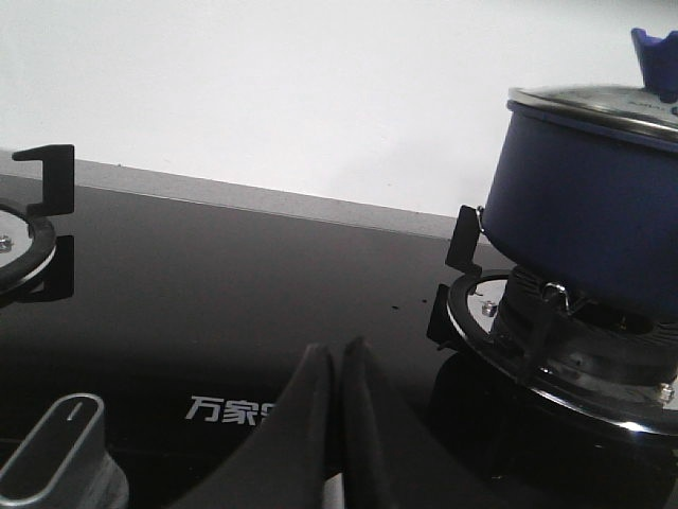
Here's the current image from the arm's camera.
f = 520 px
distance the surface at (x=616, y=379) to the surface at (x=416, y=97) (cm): 35
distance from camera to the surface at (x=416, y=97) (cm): 55
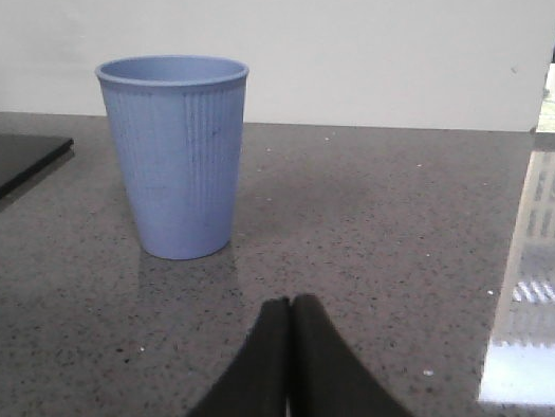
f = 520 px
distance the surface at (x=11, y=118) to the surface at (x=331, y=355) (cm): 59
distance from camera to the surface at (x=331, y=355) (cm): 8
